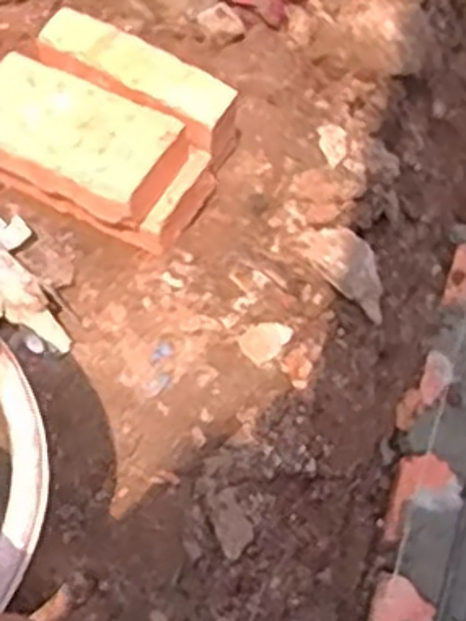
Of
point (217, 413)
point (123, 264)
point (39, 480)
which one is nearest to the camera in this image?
point (39, 480)

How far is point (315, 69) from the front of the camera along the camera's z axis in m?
0.958

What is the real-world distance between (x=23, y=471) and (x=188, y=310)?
0.336 m

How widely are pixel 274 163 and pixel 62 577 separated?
1.481 ft

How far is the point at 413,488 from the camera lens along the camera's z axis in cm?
90.3

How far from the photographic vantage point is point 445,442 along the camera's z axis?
954 mm

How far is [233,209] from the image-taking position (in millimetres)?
906

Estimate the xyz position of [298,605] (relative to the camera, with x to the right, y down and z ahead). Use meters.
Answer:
(0.055, 0.248, 0.807)

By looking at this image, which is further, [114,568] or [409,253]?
[409,253]

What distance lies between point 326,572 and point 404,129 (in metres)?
0.473

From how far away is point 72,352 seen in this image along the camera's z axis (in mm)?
795

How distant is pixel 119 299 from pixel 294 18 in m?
0.355

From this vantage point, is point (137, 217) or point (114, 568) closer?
point (114, 568)

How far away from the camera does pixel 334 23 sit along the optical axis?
98.5cm

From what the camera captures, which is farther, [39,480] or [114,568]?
[114,568]

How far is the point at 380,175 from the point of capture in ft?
3.028

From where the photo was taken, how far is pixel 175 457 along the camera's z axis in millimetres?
751

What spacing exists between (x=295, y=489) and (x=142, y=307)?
0.203 meters

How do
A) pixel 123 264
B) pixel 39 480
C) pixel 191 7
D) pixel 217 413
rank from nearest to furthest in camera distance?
pixel 39 480 → pixel 217 413 → pixel 123 264 → pixel 191 7

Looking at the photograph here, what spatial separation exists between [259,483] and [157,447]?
9.4cm

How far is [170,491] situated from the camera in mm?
734

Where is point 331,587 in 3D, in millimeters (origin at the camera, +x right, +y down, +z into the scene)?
(86, 242, 839)

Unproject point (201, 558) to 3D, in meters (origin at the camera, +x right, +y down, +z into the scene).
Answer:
(-0.024, 0.189, 0.733)
